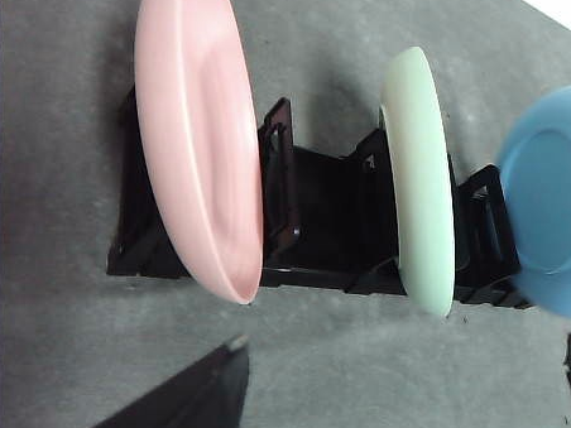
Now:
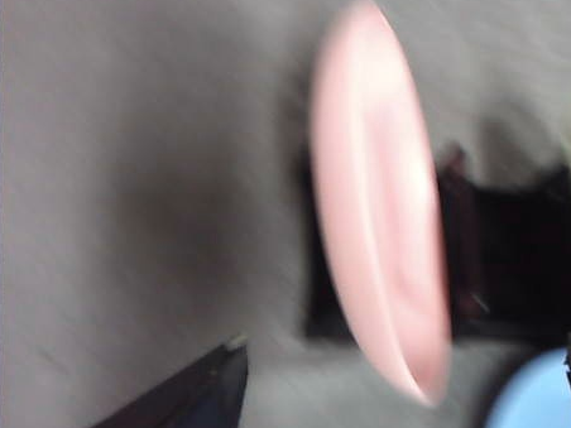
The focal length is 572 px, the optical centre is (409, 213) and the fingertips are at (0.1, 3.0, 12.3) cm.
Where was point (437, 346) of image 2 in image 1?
[252, 272]
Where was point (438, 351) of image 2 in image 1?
[252, 278]
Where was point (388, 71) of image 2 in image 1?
[216, 21]
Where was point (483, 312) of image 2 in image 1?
[296, 239]
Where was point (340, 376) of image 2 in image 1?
[149, 307]
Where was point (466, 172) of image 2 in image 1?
[287, 121]
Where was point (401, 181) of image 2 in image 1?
[224, 129]
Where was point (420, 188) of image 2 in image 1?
[242, 138]
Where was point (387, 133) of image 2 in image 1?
[213, 82]
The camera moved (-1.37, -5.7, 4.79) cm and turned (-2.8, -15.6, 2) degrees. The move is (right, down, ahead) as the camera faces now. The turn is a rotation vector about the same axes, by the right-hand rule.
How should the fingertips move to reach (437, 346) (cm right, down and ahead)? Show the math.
Match in image 1: (252, 272)
Lens distortion: small
Without the rotation = (252, 272) rotated by (2.8, 15.6, -2) degrees = (413, 245)
Shift in y = 245 - 346 = -101 px
Pixels from centre = 245 - 213 = 32 px
Depth = (focal length * move down - pixels from centre * move ahead) / shift = (572 * (-5.7) - 32 * 4.79) / (-101) = (-3260.4 - 153.28) / (-101) = -3413.68 / (-101) = 33.8 cm
Right of the camera = (x - centre x) * depth / focal length = (437 - 409) * 33.8 / 572 = 1.7 cm
Down from the camera = (y - centre y) * depth / focal length = (346 - 213) * 33.8 / 572 = 7.9 cm
Offset = (right, down, depth) - fingertips = (1.7, 7.9, 33.8) - (0.1, 3.0, 12.3) = (1.6, 4.9, 21.5) cm
Between the fingers? no
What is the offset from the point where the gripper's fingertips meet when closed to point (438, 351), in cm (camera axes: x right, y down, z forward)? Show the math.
Match in image 1: (252, 278)
Lens distortion: small
Without the rotation = (252, 278) rotated by (2.8, 15.6, -2) degrees = (414, 250)
Shift in y = 250 - 351 = -101 px
Pixels from centre = 250 - 213 = 37 px
Depth = (focal length * move down - pixels from centre * move ahead) / shift = (572 * (-5.7) - 37 * 4.79) / (-101) = (-3260.4 - 177.23) / (-101) = -3437.63 / (-101) = 34.0 cm
Right of the camera = (x - centre x) * depth / focal length = (438 - 409) * 34.0 / 572 = 1.7 cm
Down from the camera = (y - centre y) * depth / focal length = (351 - 213) * 34.0 / 572 = 8.2 cm
Offset = (right, down, depth) - fingertips = (1.7, 8.2, 34.0) - (0.1, 3.0, 12.3) = (1.6, 5.2, 21.7) cm
Between the fingers? no
